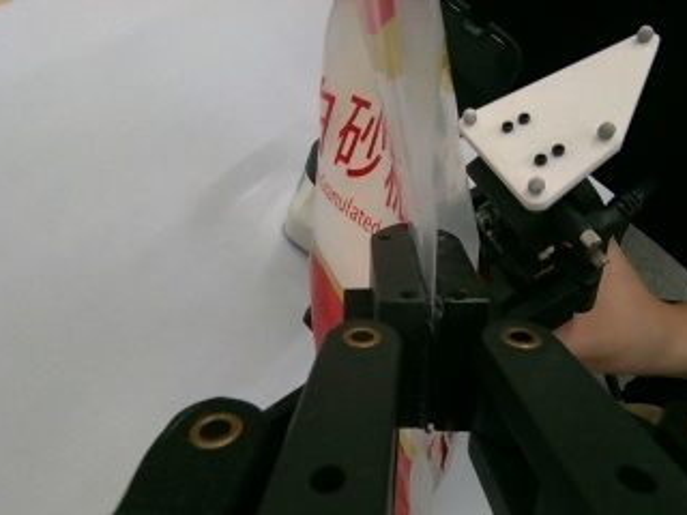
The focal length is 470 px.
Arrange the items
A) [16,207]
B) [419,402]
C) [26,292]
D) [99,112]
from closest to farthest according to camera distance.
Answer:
[419,402], [26,292], [16,207], [99,112]

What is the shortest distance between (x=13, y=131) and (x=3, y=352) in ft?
0.488

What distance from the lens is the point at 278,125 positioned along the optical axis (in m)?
0.380

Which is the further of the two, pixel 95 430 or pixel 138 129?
pixel 138 129

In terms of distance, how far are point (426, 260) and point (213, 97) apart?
12.98 inches

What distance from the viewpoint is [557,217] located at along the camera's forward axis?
18.2 centimetres

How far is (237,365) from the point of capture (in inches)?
10.81

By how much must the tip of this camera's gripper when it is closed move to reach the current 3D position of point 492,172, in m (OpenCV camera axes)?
(0.042, -0.039, 0.064)

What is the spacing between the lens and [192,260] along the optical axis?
299mm

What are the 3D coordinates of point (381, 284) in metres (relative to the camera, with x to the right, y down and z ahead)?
(0.007, 0.005, 0.087)

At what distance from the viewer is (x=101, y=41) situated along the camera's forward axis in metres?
0.365

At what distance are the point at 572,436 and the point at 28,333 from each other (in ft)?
0.898

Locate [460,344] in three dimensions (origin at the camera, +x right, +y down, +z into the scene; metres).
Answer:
(0.021, 0.015, 0.081)

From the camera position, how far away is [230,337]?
0.282m

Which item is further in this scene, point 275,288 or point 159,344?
point 275,288

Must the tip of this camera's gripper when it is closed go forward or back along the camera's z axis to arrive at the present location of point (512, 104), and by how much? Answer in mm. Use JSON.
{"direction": "forward", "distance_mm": 63}

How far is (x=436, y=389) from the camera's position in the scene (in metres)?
0.084

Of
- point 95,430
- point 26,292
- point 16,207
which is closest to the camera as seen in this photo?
point 95,430

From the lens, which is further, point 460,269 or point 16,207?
point 16,207

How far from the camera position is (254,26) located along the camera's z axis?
0.431m

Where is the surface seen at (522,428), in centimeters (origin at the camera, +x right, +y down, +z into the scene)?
(2.3, 2.2, 6.0)

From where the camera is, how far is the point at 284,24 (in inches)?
17.62

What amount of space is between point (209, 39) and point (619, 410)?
431mm

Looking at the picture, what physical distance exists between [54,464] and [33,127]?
0.699 feet

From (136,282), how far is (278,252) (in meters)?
0.090

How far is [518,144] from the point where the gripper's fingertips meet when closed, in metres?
0.087

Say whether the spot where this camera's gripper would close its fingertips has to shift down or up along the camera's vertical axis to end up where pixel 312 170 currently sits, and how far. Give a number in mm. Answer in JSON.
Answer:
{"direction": "up", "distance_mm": 57}
